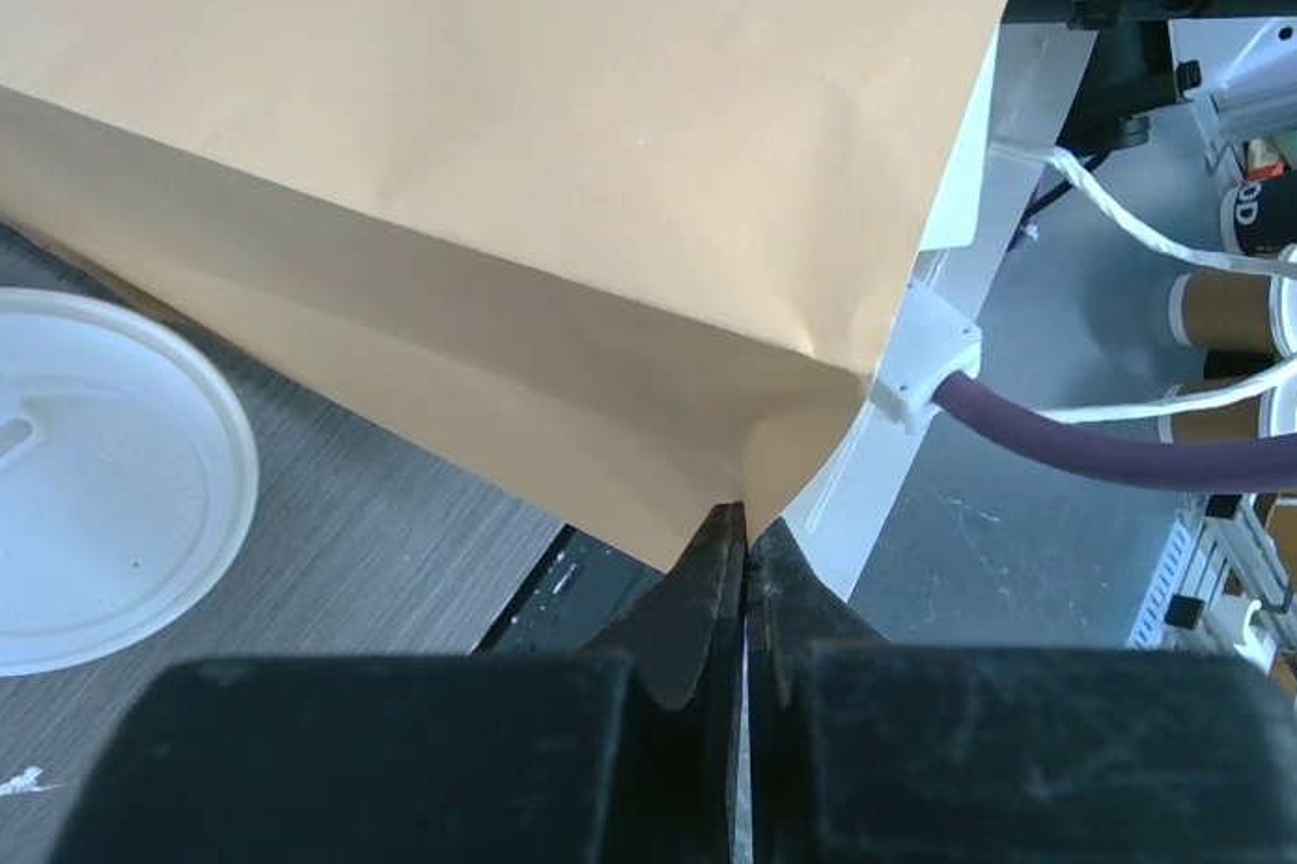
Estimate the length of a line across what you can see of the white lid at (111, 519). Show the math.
True size ≈ 8.3 cm
Edges: (111, 305), (111, 652)
Size in pixels = 652 - 305 = 347 px
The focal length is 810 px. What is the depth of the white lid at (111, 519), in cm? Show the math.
Depth = focal length * true size / size in pixels = 810 * 8.3 / 347 = 19.4 cm
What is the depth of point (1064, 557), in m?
0.601
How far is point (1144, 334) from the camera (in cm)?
66.5
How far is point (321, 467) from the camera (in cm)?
30.2
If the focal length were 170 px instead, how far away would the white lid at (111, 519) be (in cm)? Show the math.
Depth = focal length * true size / size in pixels = 170 * 8.3 / 347 = 4.1 cm
